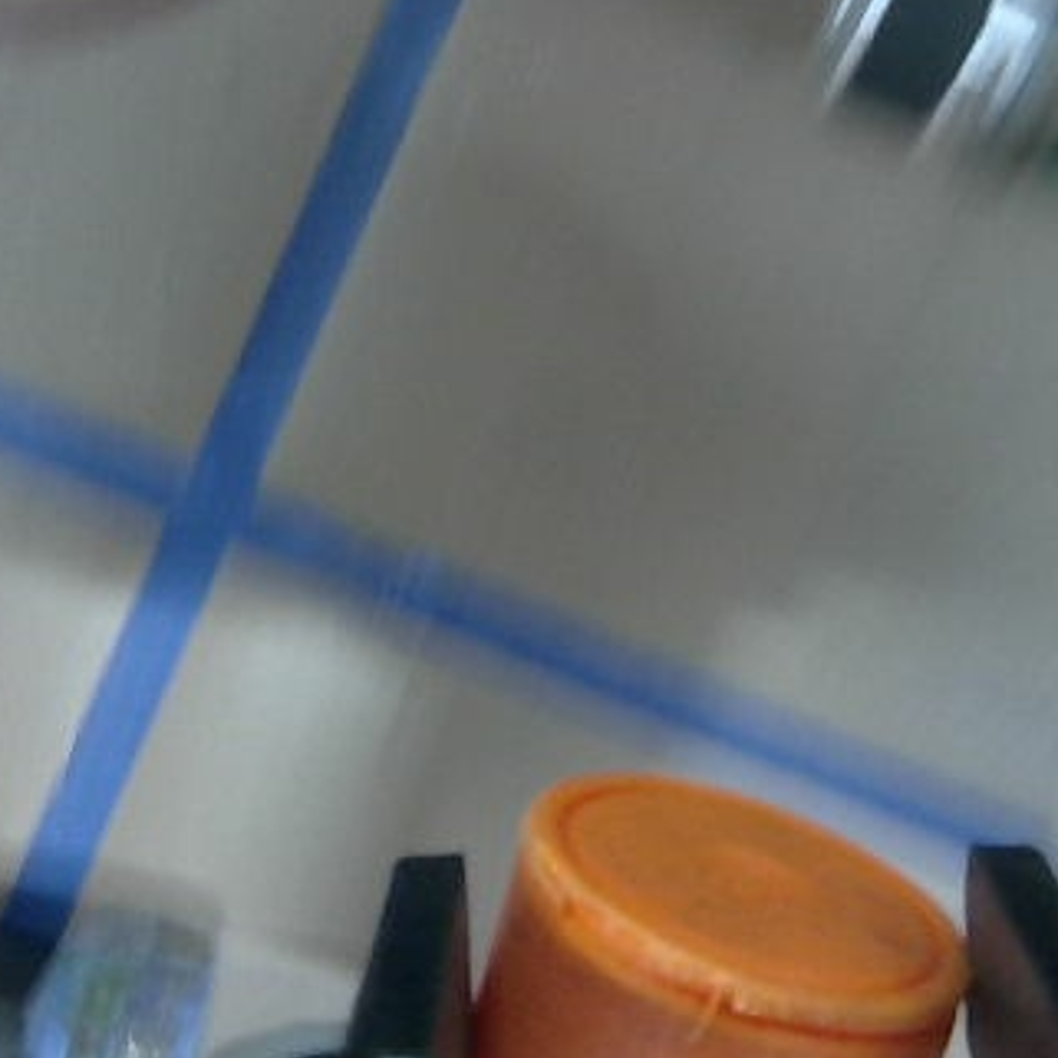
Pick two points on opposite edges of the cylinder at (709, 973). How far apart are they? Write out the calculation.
Real size ≈ 4.6 cm
Opposite edges: (489, 973), (964, 973)
Size in the image = 964 − 489 = 475 px
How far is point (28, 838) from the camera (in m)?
0.251
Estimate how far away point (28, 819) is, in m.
0.251
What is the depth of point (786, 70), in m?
0.250
